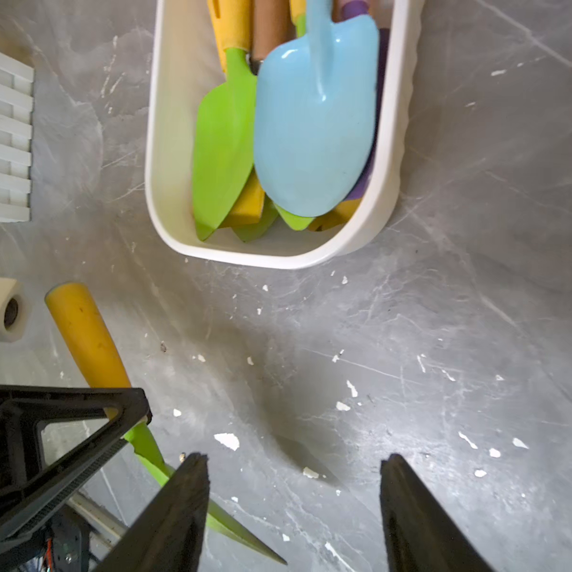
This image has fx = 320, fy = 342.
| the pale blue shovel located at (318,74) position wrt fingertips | Right: 0.015 m, up: 0.106 m, forward: 0.137 m |
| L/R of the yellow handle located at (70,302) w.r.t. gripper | Left |
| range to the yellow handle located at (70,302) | 0.205 m |
